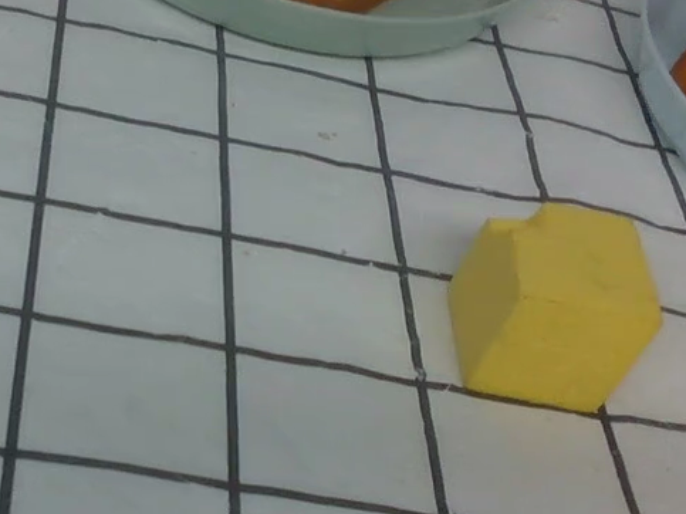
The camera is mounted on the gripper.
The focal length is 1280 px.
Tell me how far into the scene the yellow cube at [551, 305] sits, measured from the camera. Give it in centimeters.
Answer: 29.3 centimeters
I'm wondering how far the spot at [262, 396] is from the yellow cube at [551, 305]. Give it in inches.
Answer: 2.7 inches
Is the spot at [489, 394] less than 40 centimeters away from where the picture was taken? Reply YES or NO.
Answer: YES
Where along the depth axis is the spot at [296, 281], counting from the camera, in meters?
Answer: 0.314 meters
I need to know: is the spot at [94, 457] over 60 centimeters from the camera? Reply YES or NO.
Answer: NO
